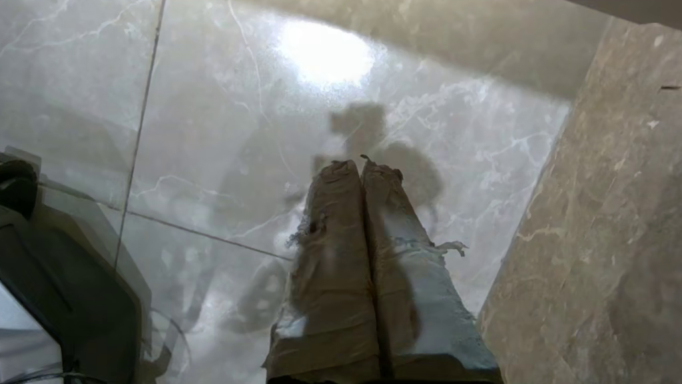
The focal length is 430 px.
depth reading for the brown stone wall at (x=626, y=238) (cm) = 41
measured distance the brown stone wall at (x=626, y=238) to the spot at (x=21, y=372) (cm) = 62
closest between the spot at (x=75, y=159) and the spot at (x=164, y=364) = spot at (x=75, y=159)
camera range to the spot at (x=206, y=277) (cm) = 63
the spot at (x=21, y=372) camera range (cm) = 42
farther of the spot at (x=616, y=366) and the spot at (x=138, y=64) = spot at (x=138, y=64)
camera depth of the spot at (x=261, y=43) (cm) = 54
